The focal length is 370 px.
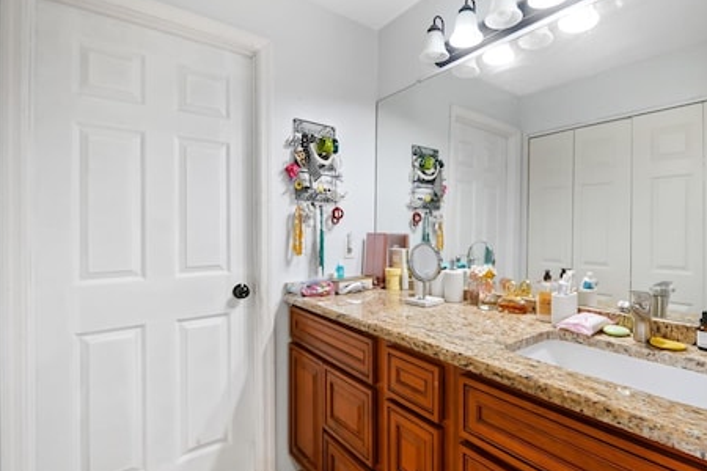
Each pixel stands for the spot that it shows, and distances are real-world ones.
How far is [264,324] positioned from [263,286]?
181 millimetres

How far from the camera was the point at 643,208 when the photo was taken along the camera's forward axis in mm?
1078

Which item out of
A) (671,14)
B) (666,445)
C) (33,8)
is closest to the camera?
(666,445)

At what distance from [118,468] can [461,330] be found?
1450mm

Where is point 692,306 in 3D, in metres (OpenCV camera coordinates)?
(1.00, 0.21, 1.00)

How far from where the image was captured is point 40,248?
1409 millimetres

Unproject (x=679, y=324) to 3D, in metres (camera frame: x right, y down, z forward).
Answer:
(0.94, 0.25, 0.98)

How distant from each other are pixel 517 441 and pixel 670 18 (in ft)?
4.17

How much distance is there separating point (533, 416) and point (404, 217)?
1282 mm

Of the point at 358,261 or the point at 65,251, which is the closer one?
the point at 65,251

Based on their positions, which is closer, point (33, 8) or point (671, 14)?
point (671, 14)

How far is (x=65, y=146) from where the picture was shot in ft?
4.72

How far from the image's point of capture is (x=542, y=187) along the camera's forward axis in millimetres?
1350

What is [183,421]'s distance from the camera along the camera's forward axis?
5.41 ft

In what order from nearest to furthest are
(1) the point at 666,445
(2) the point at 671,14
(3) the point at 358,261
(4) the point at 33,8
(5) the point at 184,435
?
(1) the point at 666,445 < (2) the point at 671,14 < (4) the point at 33,8 < (5) the point at 184,435 < (3) the point at 358,261

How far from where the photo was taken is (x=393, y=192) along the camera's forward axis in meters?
2.00

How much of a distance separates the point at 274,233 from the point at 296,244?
0.12m

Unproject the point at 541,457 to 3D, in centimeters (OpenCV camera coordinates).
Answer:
(41, 48, 76)

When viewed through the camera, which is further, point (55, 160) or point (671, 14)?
point (55, 160)

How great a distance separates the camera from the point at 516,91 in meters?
1.44

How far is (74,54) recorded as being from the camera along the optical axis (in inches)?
57.4

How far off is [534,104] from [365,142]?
947 millimetres

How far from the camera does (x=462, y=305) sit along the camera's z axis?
1565 mm
